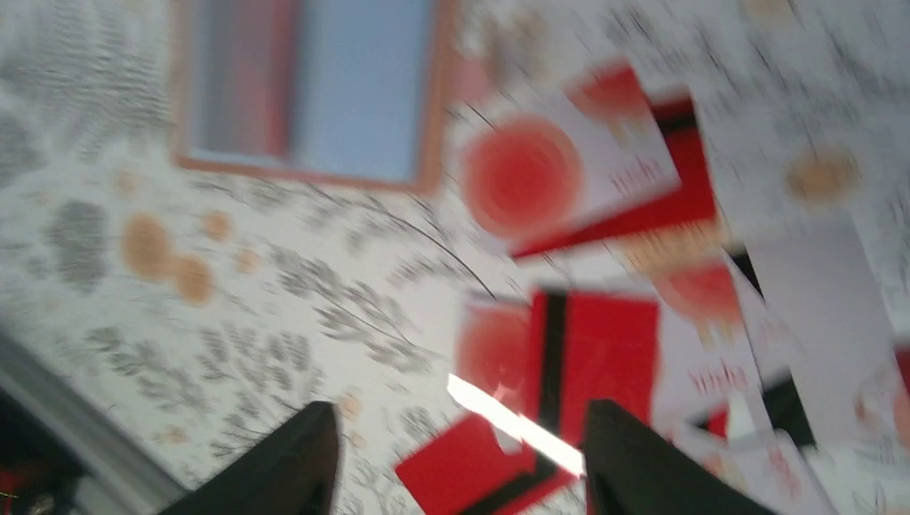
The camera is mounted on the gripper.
From where the fingers are now, what move reaches the card holder at 311,93? Give all three directions.
Answer: 0.077 meters to the left, 0.050 meters up and 0.163 meters forward to get there.
Right or left: which way to slide the gripper toward the red card at 687,206?
Answer: That's right.
Forward gap along the tool axis between gripper tips and the red card at 687,206?
Answer: 0.106 meters along the approach axis.
